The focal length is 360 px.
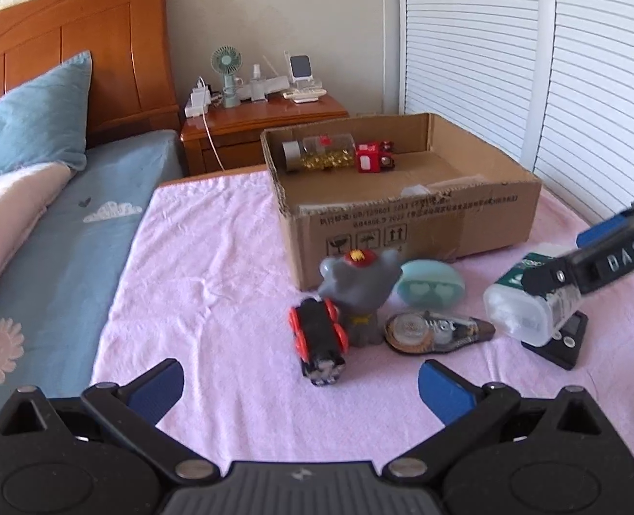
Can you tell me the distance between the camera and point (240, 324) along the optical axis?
0.279 m

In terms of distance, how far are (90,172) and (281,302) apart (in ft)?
2.576

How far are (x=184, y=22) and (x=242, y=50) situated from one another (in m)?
0.239

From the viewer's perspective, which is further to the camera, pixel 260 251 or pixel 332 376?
pixel 260 251

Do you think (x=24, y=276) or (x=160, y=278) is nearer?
(x=160, y=278)

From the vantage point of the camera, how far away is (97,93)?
35.63 inches

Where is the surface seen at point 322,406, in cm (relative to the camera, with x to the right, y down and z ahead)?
(0.4, 9.6, 21.9)

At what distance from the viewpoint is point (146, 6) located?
2.726 feet

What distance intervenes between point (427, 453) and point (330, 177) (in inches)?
16.24

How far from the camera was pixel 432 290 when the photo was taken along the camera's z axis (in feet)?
0.904

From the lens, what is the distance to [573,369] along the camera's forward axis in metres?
0.219

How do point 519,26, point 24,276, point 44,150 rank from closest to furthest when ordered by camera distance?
point 24,276 → point 519,26 → point 44,150

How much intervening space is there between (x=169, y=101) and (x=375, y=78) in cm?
78.1

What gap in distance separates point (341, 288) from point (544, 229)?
296 mm

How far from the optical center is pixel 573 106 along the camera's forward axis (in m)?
0.511

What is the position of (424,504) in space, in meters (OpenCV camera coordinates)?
(0.018, 0.040, 0.048)

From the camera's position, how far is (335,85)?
1.280 metres

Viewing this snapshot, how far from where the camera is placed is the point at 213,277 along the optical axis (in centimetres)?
32.3

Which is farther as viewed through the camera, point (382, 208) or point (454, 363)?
point (382, 208)

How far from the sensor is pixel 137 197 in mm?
668

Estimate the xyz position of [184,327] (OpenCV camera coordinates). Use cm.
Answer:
(-10.7, 5.6, 27.7)

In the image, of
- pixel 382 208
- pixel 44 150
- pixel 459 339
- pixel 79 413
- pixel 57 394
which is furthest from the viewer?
pixel 44 150

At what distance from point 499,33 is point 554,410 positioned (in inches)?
36.30
